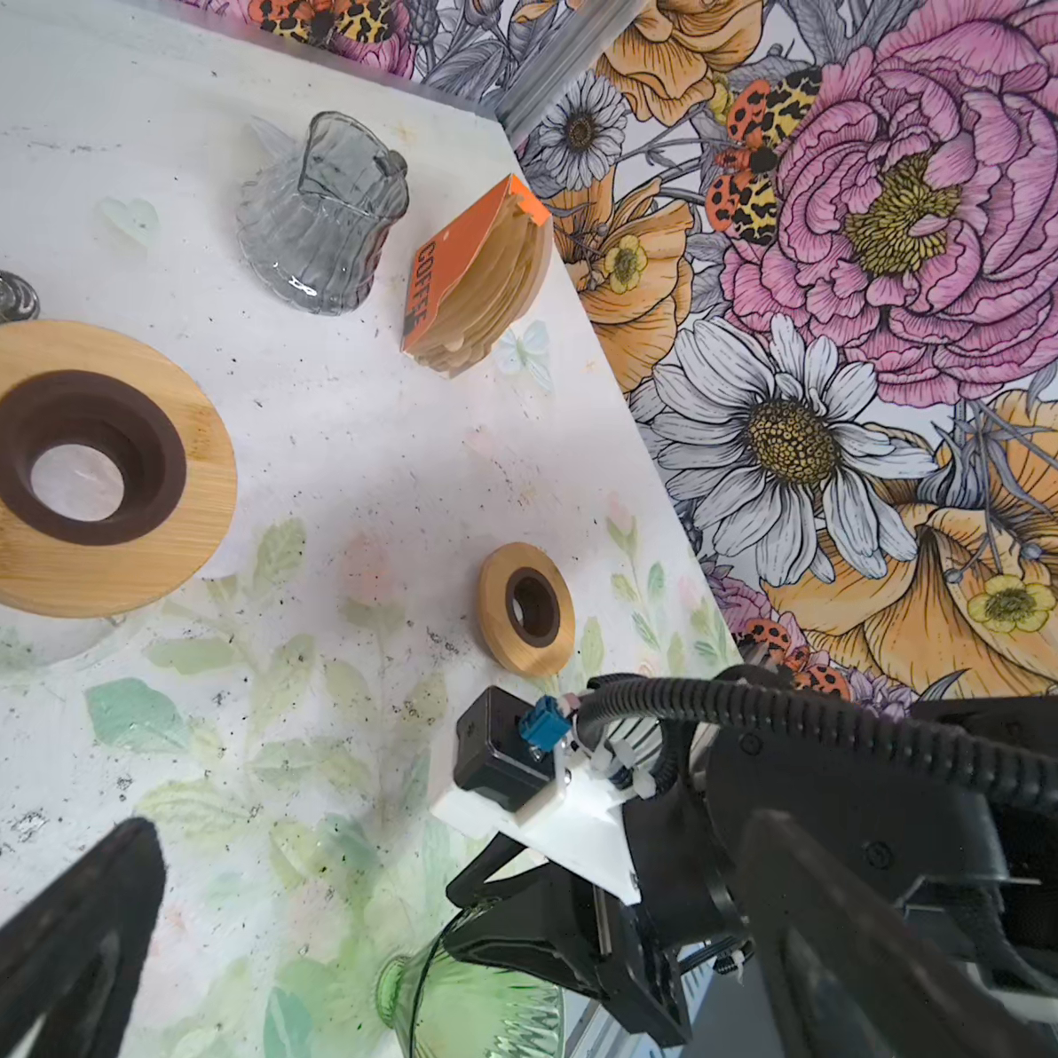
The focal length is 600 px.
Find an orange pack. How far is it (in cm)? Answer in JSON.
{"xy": [477, 276], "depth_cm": 47.8}
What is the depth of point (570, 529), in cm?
57.6
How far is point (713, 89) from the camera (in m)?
0.662
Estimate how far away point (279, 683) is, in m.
0.347
